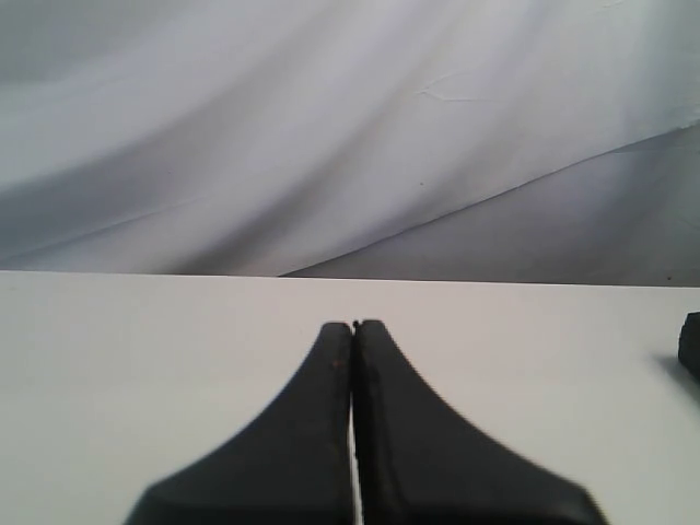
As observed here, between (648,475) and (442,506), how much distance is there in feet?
1.446

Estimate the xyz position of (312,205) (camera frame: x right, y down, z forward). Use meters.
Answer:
(-0.064, -0.059, 0.952)

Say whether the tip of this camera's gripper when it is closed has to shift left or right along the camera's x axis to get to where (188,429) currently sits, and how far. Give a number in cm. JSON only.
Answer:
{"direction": "left", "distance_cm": 13.0}

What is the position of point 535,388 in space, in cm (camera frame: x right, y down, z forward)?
(17.4, 14.0, 50.3)

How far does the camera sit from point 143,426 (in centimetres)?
44.1

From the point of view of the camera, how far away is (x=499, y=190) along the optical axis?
3.187 feet

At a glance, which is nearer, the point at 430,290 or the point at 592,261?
the point at 430,290

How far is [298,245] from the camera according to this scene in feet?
3.205

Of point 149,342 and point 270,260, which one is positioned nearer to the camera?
point 149,342

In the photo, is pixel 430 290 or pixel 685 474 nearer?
pixel 685 474

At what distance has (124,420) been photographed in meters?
0.446

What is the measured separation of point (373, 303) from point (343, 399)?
0.577m

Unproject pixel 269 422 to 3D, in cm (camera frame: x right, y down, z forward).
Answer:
(-1.1, 2.6, 7.5)

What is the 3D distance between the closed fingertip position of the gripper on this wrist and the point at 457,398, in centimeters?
39.5

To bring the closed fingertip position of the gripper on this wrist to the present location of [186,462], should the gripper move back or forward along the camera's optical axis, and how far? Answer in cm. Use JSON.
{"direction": "forward", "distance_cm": 28.5}

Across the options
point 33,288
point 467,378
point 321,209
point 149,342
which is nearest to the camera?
point 467,378

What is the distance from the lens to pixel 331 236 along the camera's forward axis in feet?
3.203

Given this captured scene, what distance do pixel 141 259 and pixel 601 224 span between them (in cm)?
84.0

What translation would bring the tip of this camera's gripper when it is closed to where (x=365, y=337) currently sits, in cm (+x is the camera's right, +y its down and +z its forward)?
(0.2, -1.2, -1.3)

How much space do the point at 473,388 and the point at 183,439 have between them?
10.11 inches

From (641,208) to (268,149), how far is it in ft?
2.241

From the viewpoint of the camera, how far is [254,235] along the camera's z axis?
3.159 feet

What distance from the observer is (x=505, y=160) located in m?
0.953

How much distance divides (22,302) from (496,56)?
30.43 inches

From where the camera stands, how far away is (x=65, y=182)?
90.8 centimetres

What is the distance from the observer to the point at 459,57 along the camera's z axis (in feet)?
2.923

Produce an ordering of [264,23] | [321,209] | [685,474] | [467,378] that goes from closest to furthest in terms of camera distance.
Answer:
[685,474]
[467,378]
[264,23]
[321,209]
